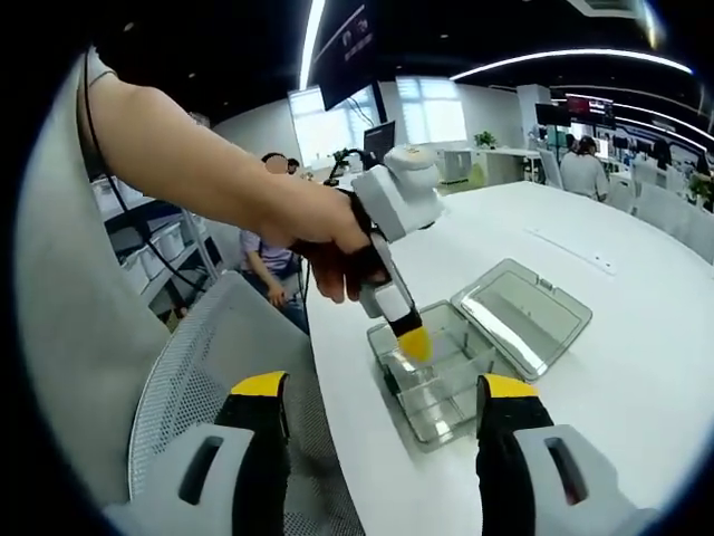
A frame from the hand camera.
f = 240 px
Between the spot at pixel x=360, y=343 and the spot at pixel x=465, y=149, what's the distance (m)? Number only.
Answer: 4.622
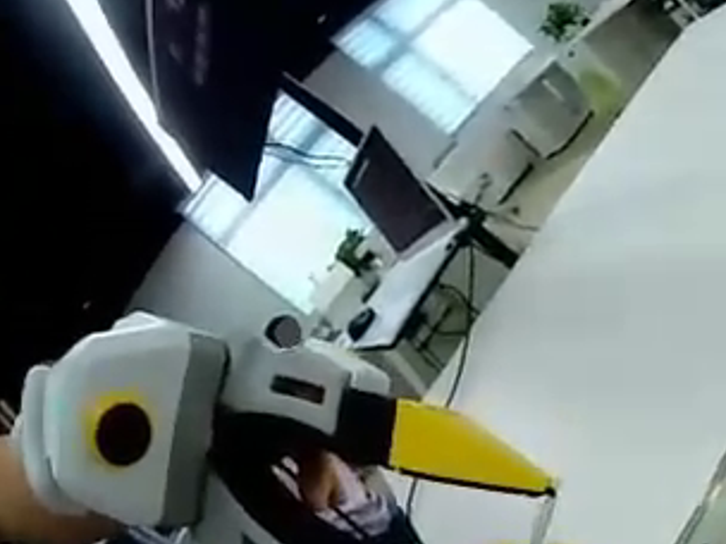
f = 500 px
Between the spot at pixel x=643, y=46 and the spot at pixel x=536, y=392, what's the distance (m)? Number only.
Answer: 3.892
